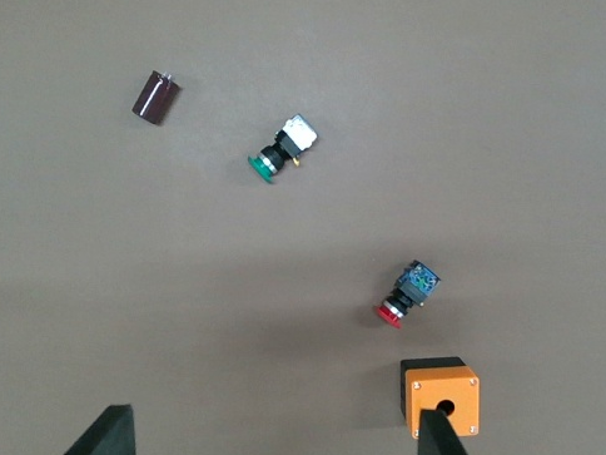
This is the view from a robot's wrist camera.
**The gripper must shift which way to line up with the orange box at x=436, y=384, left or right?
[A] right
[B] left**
A

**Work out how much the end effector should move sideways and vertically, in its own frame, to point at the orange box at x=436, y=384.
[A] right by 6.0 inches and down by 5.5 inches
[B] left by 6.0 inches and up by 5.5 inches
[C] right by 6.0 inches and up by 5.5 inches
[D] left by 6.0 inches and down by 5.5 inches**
A

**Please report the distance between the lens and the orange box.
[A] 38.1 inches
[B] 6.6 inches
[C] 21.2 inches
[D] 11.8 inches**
C

